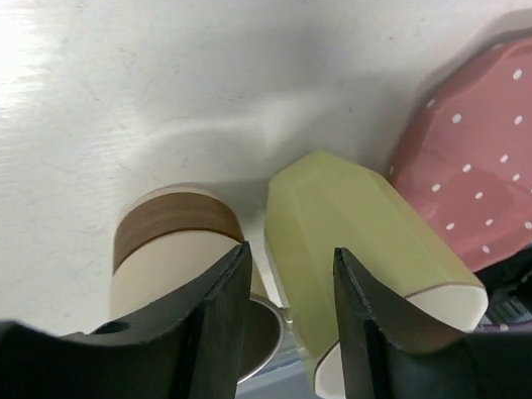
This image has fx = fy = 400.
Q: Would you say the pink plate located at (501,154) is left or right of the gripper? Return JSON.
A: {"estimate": "right"}
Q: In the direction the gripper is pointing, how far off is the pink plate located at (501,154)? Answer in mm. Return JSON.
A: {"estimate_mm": 125}
